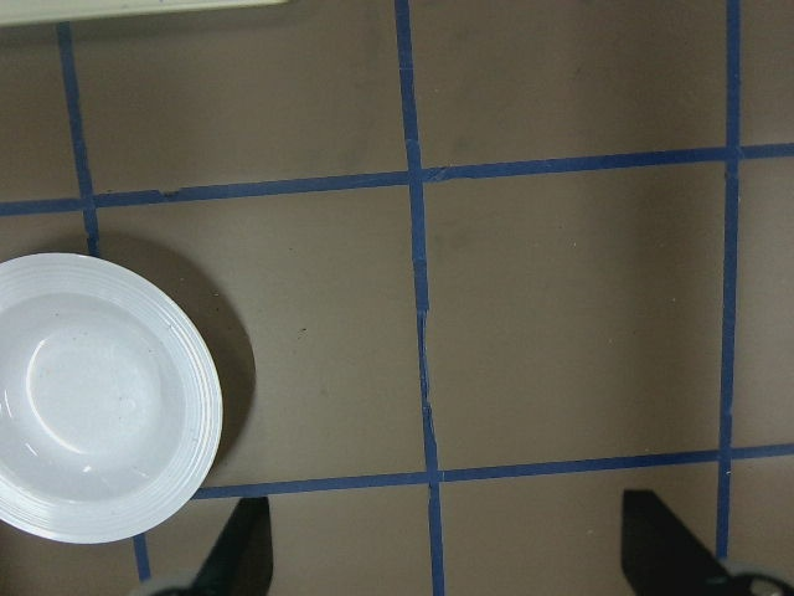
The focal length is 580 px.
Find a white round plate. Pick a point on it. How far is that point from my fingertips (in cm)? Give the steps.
Where the fingertips would meet: pixel (441, 505), depth ≈ 16.0 cm
White round plate: pixel (87, 397), depth ≈ 44.9 cm
Ahead = object depth − fingertip depth = 44.9 − 16.0 = 28.9 cm
Right of the fingertips ≈ -25.5 cm
Down from the fingertips ≈ 2.0 cm
Total distance = √(ahead² + right² + down²) = √(28.9² + (-25.5)² + 2.0²) = 38.6 cm
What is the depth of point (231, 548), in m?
0.120
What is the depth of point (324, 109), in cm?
42.4
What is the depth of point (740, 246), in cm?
44.3
